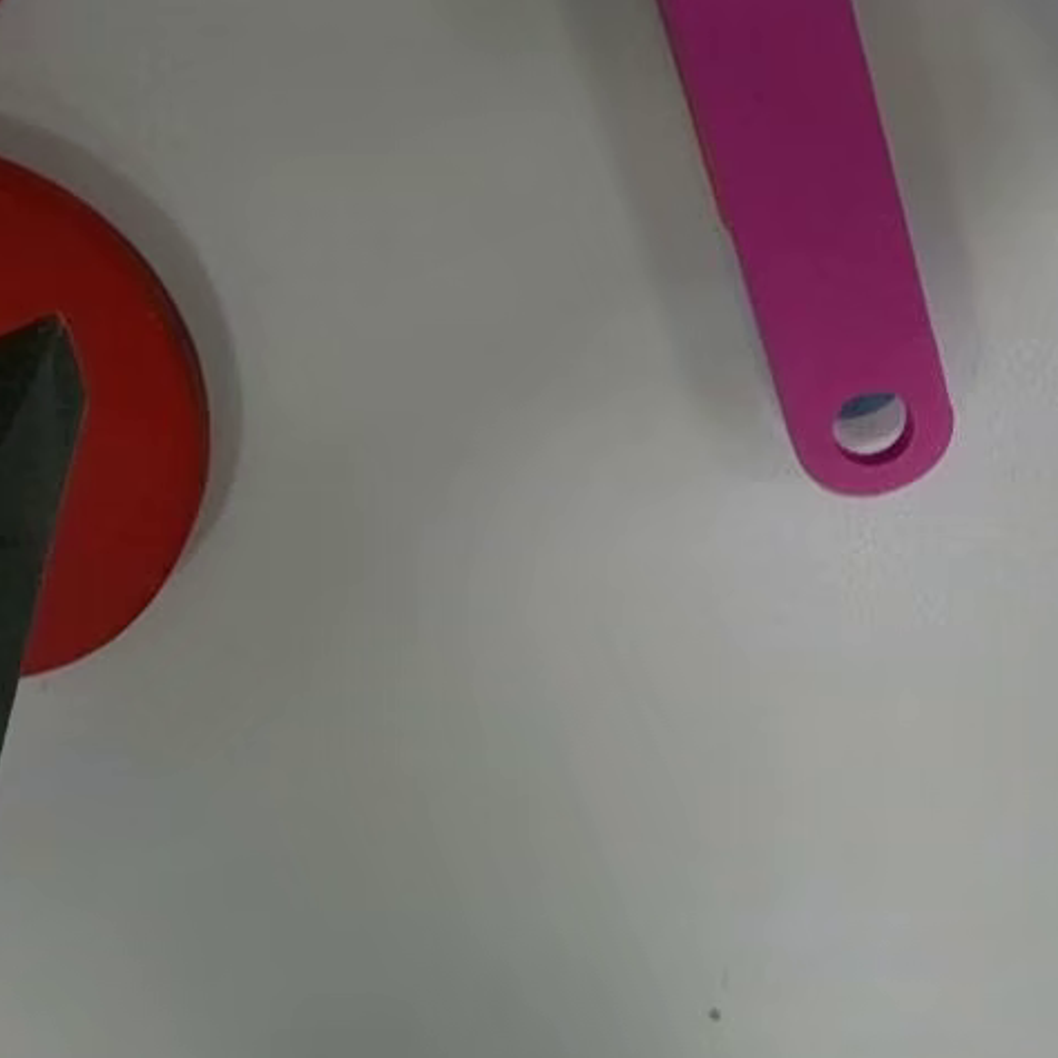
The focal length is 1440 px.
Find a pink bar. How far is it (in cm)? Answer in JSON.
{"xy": [797, 202], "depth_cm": 16.7}
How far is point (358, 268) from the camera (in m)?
0.180
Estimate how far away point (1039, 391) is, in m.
0.184
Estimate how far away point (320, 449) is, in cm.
18.8
